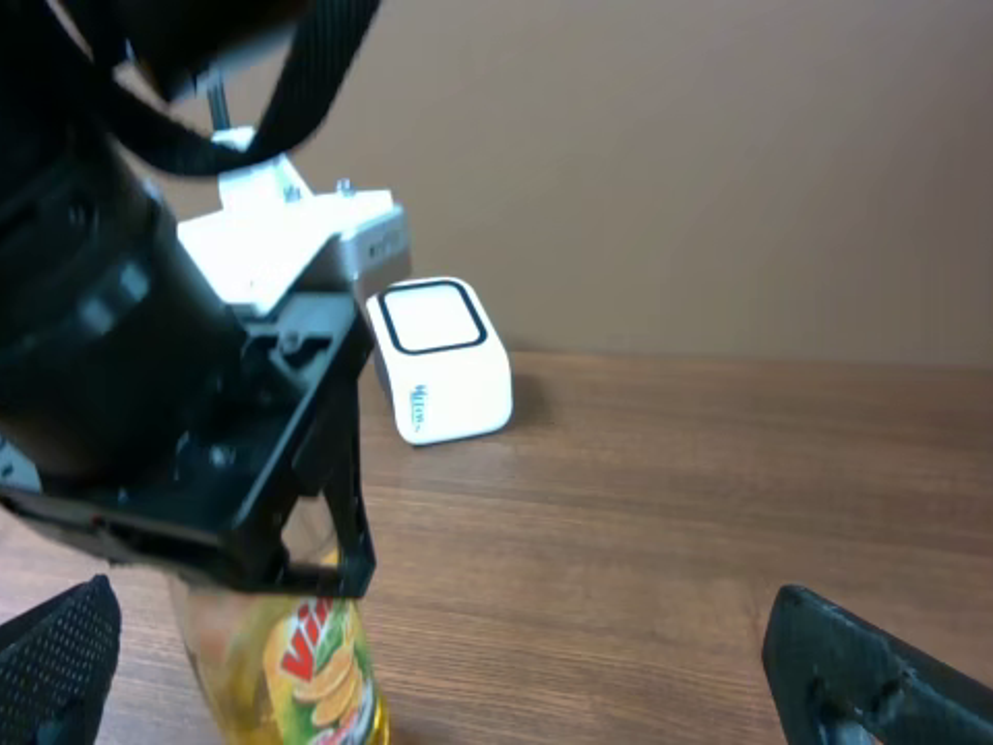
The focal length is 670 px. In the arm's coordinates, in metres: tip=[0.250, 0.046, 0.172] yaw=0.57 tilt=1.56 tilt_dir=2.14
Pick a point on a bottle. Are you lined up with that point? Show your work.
Bottle: pixel (276, 644)
Going straight down, the gripper lands: below the image
Error right in the image: about -0.053 m
Error up in the image: about 0.070 m
Image right, in the arm's axes = (cos(yaw), sin(yaw)) = (cos(0.57), sin(0.57)) = (0.842, 0.540)
Image up, in the arm's axes = (-sin(yaw), cos(yaw)) = (-0.540, 0.842)
Move = error right * image right + error up * image up = -0.053 * (0.842, 0.540) + 0.070 * (-0.540, 0.842) = (-0.082, 0.030) m
New position = tip + move = (0.250, 0.046) + (-0.082, 0.030) = (0.168, 0.076) m
Distance to move = sqrt((-0.082)^2 + 0.030^2) = 0.087 m
Lined up (within 0.02 m)? 0.087 >= 0.02, so no
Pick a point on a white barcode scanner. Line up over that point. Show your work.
White barcode scanner: pixel (441, 363)
Going straight down, the gripper lands: below the image
Error right in the image: about -0.010 m
Error up in the image: about 0.366 m
Image right, in the arm's axes = (cos(yaw), sin(yaw)) = (cos(0.57), sin(0.57)) = (0.842, 0.540)
Image up, in the arm's axes = (-sin(yaw), cos(yaw)) = (-0.540, 0.842)
Move = error right * image right + error up * image up = -0.010 * (0.842, 0.540) + 0.366 * (-0.540, 0.842) = (-0.206, 0.303) m
New position = tip + move = (0.250, 0.046) + (-0.206, 0.303) = (0.044, 0.349) m
Distance to move = sqrt((-0.206)^2 + 0.303^2) = 0.366 m
Lined up already (within 0.02 m)? 0.366 >= 0.02, so no
